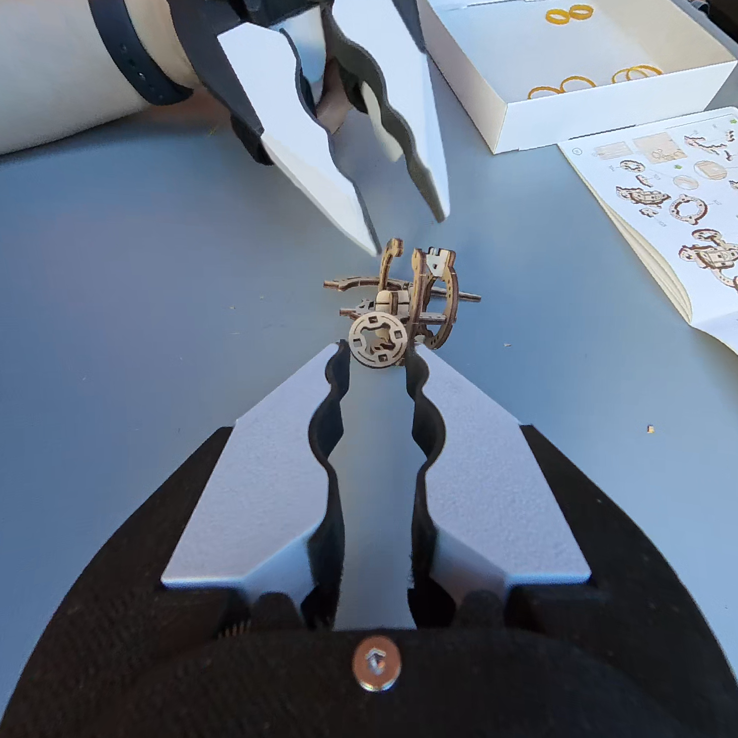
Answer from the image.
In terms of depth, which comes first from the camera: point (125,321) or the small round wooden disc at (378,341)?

The small round wooden disc at (378,341)

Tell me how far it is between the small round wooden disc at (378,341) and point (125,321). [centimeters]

14.7 cm

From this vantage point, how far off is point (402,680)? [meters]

0.048 m

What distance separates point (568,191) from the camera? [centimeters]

26.0 cm

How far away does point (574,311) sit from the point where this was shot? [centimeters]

21.9 cm

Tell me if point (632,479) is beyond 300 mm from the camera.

No

